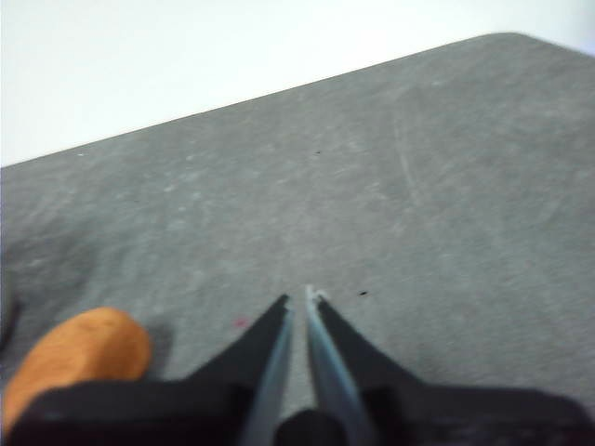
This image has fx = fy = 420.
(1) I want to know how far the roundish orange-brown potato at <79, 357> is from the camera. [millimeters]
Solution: About 233 mm
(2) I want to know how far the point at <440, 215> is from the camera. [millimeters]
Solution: About 347 mm
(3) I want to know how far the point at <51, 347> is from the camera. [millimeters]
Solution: About 241 mm
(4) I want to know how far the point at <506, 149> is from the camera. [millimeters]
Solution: About 404 mm
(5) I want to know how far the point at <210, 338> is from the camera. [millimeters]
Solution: About 295 mm
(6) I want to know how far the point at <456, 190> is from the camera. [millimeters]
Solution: About 370 mm
